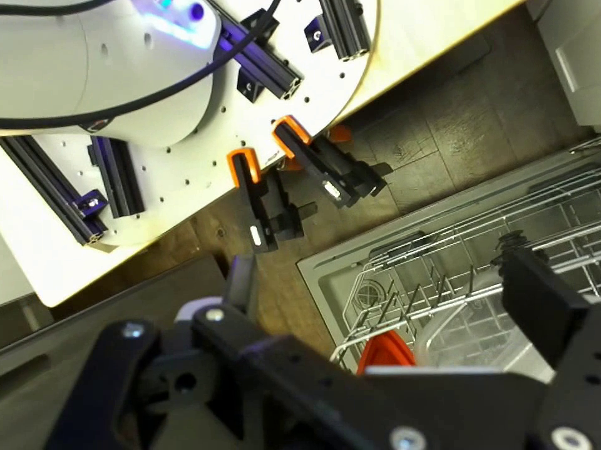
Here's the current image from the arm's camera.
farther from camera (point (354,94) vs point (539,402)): point (354,94)
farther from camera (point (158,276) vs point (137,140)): point (158,276)
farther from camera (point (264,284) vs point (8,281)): point (264,284)
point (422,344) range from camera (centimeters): 63.4
